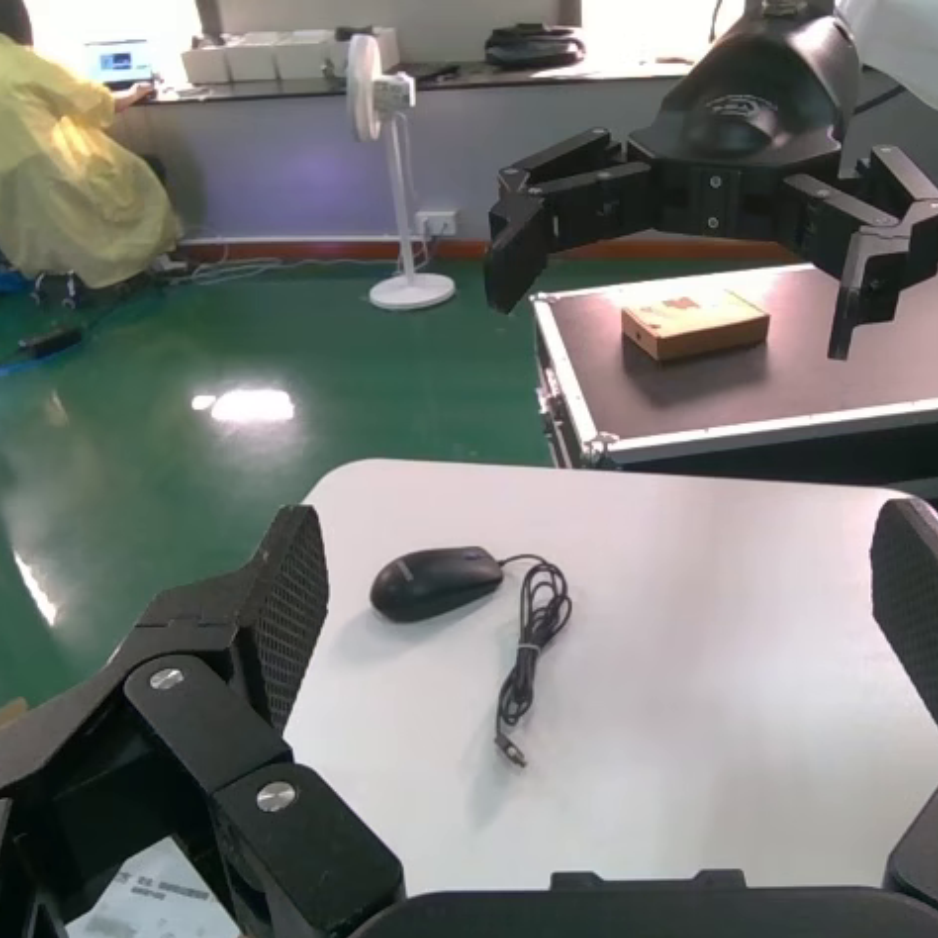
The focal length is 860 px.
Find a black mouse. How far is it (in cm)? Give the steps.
Location: (432, 582)
Endpoints: (373, 601), (495, 560)
Span in pixels = sqrt((495 - 373)^2 + (601 - 560)^2) = 129 px
Actual span: about 10.4 cm
Distance = focal length * actual span / span in pixels = 860 * 10.4 / 129 = 69.3 cm
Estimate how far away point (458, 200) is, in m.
3.752
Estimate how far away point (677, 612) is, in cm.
67.2
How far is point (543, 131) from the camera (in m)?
3.536
